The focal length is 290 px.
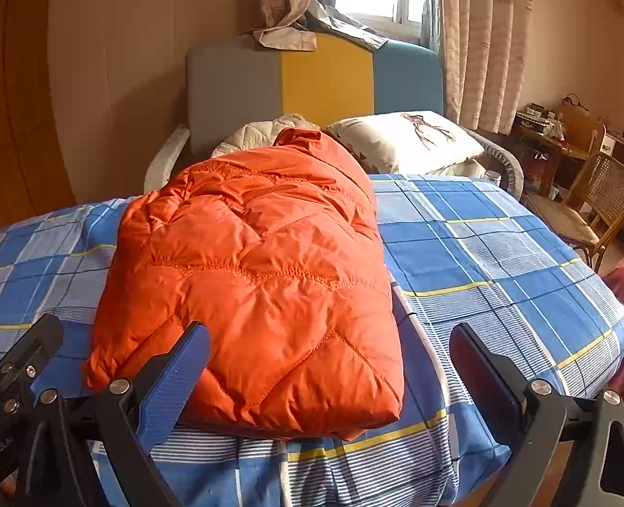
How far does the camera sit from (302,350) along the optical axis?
0.17m

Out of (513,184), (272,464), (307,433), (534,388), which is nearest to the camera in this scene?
(534,388)

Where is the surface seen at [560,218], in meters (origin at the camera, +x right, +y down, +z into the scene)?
(1.020, -0.140, 0.890)

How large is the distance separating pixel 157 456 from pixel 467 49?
170.5cm

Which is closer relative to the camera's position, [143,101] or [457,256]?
[457,256]

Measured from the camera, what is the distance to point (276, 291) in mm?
189

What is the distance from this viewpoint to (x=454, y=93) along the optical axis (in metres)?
1.16

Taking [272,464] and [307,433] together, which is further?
[272,464]

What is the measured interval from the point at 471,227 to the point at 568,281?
20.8 cm

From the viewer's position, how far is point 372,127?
2.796 ft

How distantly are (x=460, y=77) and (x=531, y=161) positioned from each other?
2.298ft

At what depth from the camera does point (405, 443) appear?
19.7 cm

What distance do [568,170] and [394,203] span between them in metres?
1.69

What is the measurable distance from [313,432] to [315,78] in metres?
1.17

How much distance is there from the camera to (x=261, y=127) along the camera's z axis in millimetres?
910

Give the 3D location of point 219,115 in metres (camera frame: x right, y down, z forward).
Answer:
(-0.362, -0.524, 1.007)

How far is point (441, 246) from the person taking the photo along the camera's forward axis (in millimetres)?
422

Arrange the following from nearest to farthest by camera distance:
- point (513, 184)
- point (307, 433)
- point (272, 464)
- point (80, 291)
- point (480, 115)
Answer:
point (307, 433)
point (272, 464)
point (80, 291)
point (513, 184)
point (480, 115)

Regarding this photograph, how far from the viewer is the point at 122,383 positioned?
6.9cm

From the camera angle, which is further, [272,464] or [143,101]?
[143,101]

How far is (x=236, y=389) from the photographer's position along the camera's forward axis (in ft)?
0.50

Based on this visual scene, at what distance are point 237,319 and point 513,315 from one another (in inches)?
12.99

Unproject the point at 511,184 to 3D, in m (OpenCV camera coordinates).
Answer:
(0.736, -0.252, 0.885)
